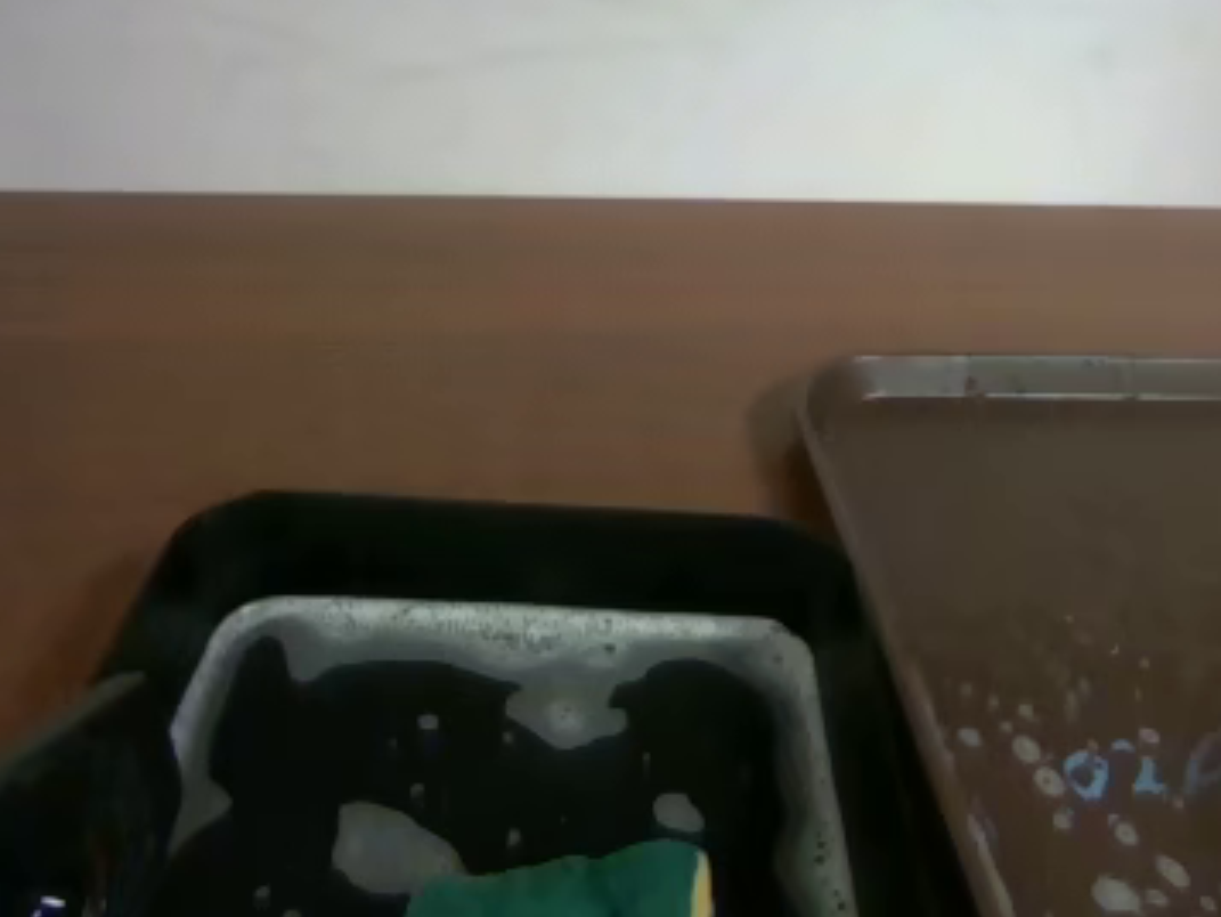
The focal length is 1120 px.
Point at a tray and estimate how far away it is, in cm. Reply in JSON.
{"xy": [1147, 525], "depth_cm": 42.1}
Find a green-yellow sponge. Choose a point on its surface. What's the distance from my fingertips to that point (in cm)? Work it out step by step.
Where the fingertips would meet: at (718, 731), depth ≈ 9.5 cm
Green-yellow sponge: at (624, 901), depth ≈ 23.3 cm
Ahead = object depth - fingertip depth = 23.3 - 9.5 = 13.8 cm
Right of the fingertips ≈ -2.1 cm
Down from the fingertips ≈ 8.5 cm
Distance = sqrt(ahead^2 + right^2 + down^2) = sqrt(13.8^2 + (-2.1)^2 + 8.5^2) = 16.3 cm
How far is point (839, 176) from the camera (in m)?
0.67
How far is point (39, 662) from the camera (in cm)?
30.9
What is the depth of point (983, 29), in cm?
64.3
